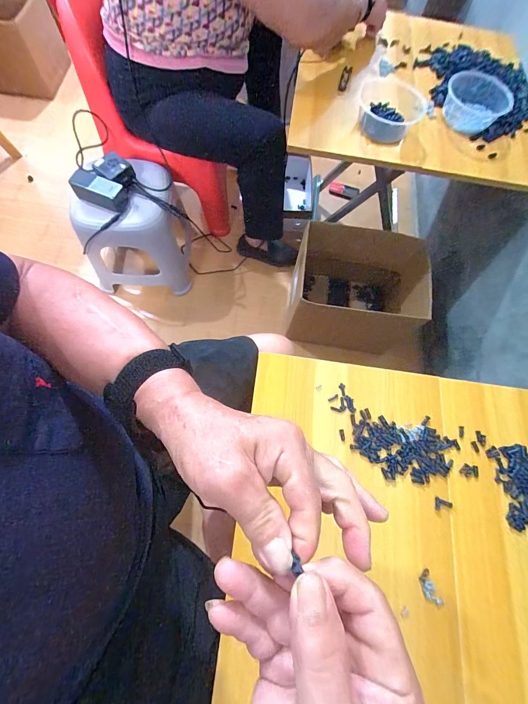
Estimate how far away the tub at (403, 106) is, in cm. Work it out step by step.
Edges: (393, 75), (393, 144)
True span ≈ 16.2 cm
Apparent span = 144 − 75 = 69 px
Focal length ≈ 300 px
Depth = focal length × true span / apparent span = 300 × 16.2 / 69 = 70.4 cm
